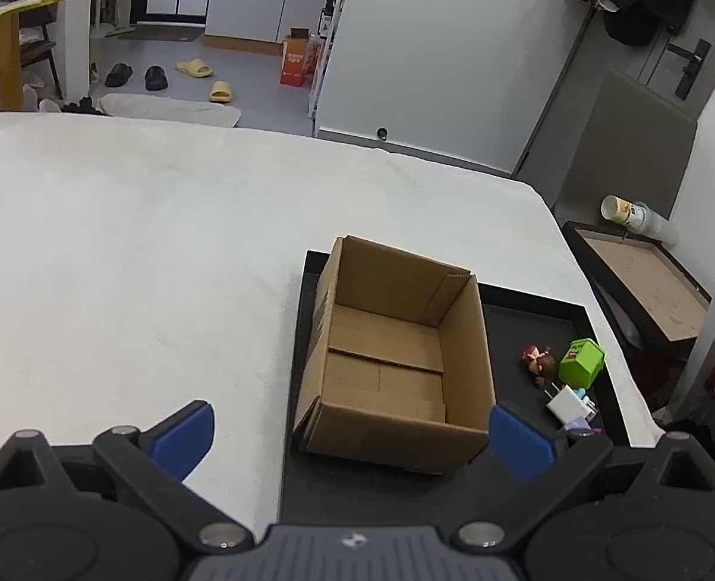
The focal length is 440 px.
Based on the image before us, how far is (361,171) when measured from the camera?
78.2 centimetres

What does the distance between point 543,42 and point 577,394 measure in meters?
1.554

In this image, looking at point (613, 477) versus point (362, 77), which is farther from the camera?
point (362, 77)

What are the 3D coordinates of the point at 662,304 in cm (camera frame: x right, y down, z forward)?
(65.0, 2.5, 78.8)

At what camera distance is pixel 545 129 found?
1.684 m

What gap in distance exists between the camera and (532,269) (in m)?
0.694

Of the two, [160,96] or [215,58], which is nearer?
[160,96]

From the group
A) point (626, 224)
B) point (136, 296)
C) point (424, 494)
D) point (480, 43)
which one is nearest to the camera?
point (424, 494)

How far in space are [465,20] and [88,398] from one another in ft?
5.545

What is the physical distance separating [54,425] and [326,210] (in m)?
0.478

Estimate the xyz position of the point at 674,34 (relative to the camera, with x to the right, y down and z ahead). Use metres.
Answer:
(0.972, -0.789, 0.930)

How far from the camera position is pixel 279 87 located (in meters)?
2.113

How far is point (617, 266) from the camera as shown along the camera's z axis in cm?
84.5

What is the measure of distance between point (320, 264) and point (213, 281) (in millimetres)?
132

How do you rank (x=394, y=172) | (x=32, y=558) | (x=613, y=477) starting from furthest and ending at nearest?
1. (x=394, y=172)
2. (x=613, y=477)
3. (x=32, y=558)

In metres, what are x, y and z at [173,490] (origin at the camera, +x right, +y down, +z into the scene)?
(-0.032, 0.035, 0.068)

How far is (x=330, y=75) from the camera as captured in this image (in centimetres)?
162.9

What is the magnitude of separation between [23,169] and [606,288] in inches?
41.46

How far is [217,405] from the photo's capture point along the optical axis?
0.396 meters

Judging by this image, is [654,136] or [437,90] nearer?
[654,136]

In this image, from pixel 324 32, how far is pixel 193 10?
158.8cm

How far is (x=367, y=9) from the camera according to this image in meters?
1.420

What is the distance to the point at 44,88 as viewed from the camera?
1299mm
